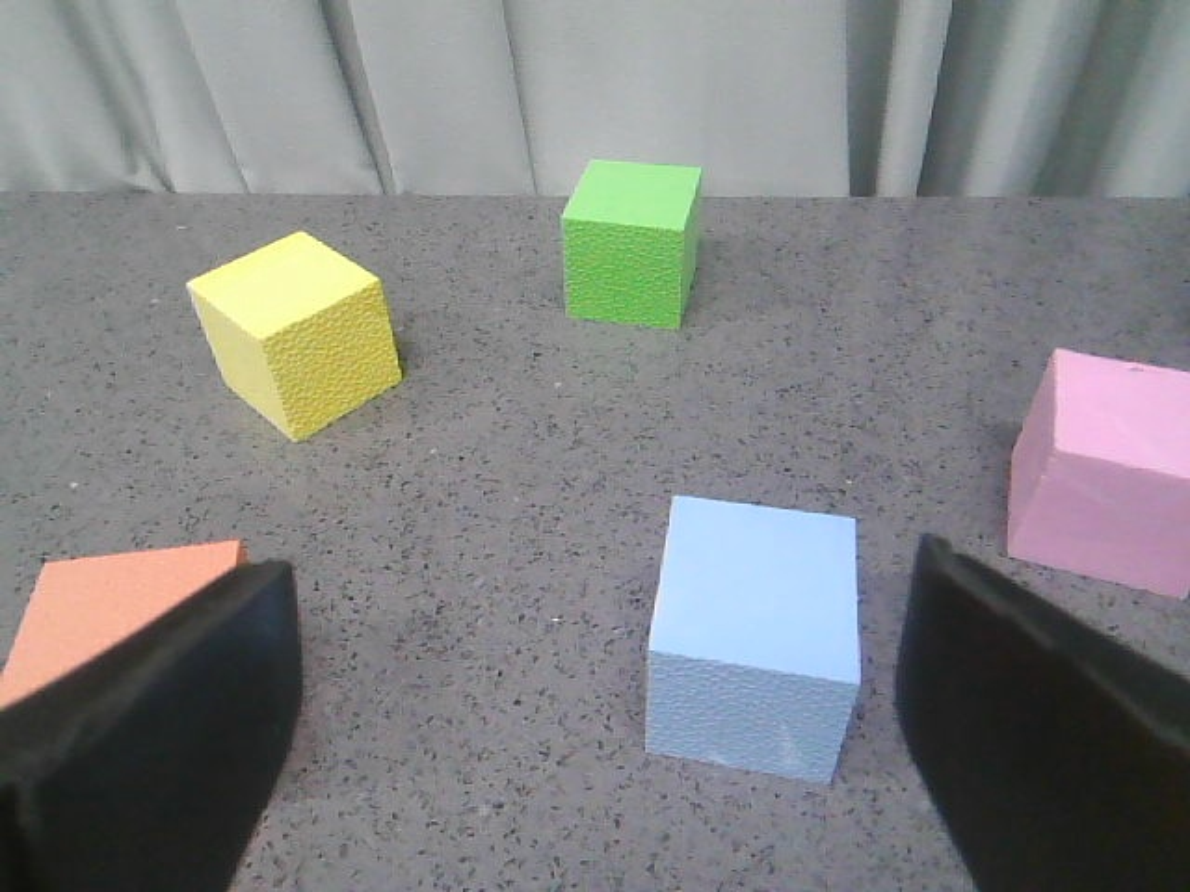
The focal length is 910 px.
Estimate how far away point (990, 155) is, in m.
0.57
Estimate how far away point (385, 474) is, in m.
0.40
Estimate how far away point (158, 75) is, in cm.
55.2
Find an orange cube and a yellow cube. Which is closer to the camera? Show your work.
Orange cube: at (114, 604), depth: about 27.5 cm
Yellow cube: at (298, 331), depth: about 38.8 cm
Comparison: 27.5 < 38.8
Closer to the camera: orange cube
